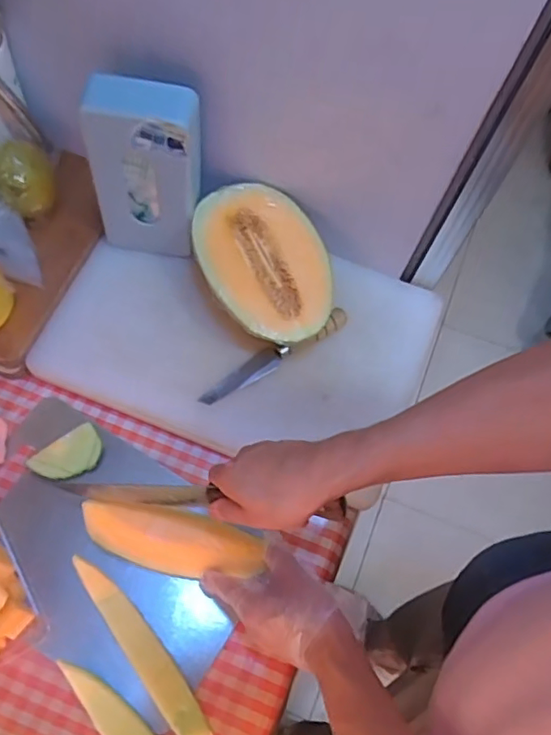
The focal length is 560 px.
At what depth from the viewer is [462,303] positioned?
179.8cm

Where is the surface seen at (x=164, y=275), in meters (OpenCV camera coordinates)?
(-0.151, -0.105, 0.746)

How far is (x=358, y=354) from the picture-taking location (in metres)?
0.714

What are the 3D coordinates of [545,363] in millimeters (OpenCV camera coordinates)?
(172, 5, 396)

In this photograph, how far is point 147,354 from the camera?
69.1cm

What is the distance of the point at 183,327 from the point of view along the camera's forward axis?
2.331ft

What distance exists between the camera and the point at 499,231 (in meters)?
1.974

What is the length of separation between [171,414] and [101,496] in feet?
0.454

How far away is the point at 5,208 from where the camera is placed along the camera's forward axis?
0.684m

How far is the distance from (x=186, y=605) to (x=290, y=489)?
233mm

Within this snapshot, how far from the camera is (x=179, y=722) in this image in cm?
48.9

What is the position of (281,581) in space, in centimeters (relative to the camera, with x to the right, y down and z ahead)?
(0.2, 20.2, 49.1)

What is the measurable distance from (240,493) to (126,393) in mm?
268

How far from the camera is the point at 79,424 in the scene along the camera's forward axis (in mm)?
646

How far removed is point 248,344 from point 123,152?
0.245 m

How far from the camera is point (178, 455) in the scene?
25.31 inches

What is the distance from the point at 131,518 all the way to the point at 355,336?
35.1cm

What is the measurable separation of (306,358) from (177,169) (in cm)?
25.2
